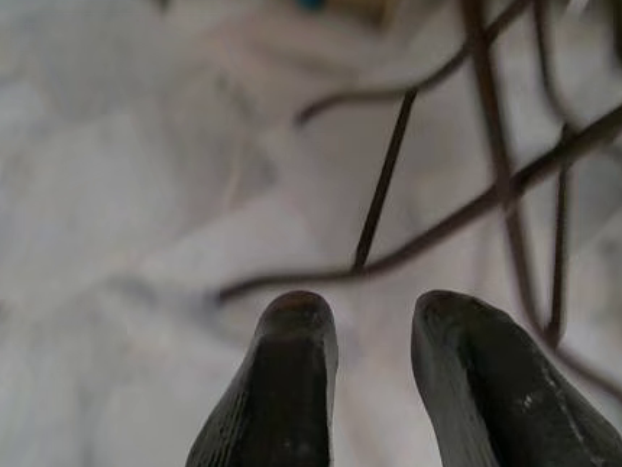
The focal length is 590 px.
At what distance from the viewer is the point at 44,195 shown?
0.960 meters

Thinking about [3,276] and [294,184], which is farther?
[294,184]

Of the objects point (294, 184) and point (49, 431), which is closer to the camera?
point (49, 431)

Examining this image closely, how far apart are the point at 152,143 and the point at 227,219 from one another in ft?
0.730

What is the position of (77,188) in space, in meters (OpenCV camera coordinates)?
(-0.385, -0.073, 0.970)

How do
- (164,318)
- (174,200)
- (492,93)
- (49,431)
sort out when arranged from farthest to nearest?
(174,200), (164,318), (49,431), (492,93)

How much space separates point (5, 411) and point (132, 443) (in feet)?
0.577

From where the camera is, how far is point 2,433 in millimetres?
723

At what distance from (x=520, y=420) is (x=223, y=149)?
39.79 inches

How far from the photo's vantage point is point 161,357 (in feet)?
2.617

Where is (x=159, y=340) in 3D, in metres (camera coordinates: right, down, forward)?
(-0.212, 0.151, 0.813)

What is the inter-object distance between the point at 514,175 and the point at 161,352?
0.525 metres

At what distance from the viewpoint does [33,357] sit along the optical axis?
2.594ft

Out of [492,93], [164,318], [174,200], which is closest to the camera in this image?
[492,93]

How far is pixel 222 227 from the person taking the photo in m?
0.931

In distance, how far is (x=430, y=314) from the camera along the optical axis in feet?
0.299

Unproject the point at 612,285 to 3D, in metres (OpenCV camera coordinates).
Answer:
(0.475, 0.083, 0.908)

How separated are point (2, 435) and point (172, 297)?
0.281 meters

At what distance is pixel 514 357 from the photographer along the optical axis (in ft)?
0.232

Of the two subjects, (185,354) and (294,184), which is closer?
(185,354)

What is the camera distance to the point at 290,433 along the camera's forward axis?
0.201 ft

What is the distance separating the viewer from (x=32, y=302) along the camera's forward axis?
844mm

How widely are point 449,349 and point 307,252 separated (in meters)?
0.830
